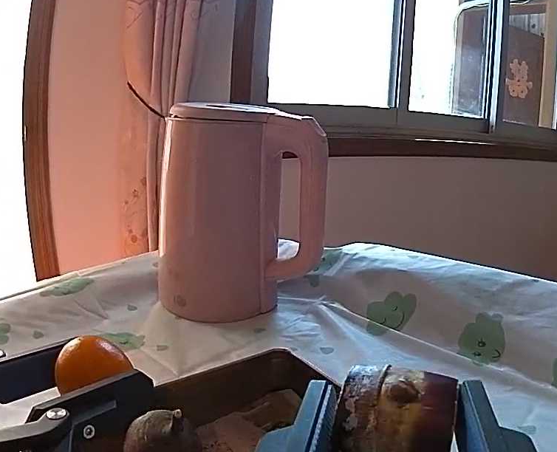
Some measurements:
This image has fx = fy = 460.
The depth at the point at [438, 21] is 1527 mm.
The camera is separated from the point at [306, 120] by 421 mm.
Looking through the camera, the point at [31, 392] is about 168 mm away.
Measured in 3D, the distance from the point at [31, 392] to the point at [306, 120] is 332 mm.
